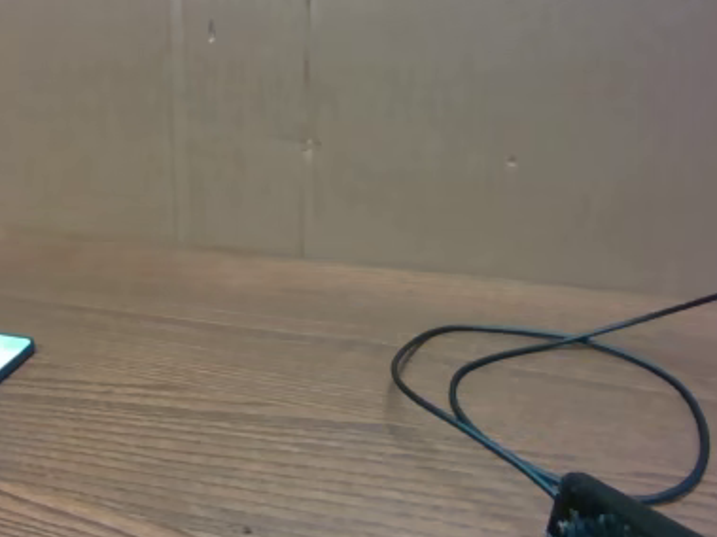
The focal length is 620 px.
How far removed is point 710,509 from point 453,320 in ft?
0.763

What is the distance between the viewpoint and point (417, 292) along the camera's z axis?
0.601 metres

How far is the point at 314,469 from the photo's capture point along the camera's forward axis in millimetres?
366

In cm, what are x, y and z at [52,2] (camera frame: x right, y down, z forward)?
(-32.1, -28.1, 60.2)

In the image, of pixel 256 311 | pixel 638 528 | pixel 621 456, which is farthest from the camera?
pixel 256 311

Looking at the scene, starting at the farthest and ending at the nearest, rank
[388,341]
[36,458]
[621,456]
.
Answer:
[388,341] → [621,456] → [36,458]

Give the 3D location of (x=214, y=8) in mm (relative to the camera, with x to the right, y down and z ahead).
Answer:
(-140, -253, 582)

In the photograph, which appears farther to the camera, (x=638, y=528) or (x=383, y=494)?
(x=383, y=494)

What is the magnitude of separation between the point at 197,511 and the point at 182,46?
0.459 m

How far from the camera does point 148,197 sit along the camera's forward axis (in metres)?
0.666

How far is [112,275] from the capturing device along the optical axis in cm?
60.0

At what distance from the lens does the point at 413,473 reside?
0.373m

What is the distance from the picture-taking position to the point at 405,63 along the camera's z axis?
1.894ft

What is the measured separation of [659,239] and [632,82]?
14.3 cm

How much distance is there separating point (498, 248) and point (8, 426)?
46.1cm

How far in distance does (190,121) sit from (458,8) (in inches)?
11.04

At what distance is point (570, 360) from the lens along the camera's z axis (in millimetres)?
501

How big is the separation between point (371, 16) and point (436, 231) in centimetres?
21.2

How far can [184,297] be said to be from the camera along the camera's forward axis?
564mm

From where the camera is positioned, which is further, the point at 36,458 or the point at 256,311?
the point at 256,311

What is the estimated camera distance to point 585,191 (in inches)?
23.47

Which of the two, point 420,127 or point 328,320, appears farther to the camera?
point 420,127

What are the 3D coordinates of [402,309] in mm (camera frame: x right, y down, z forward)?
(36, 37, 566)
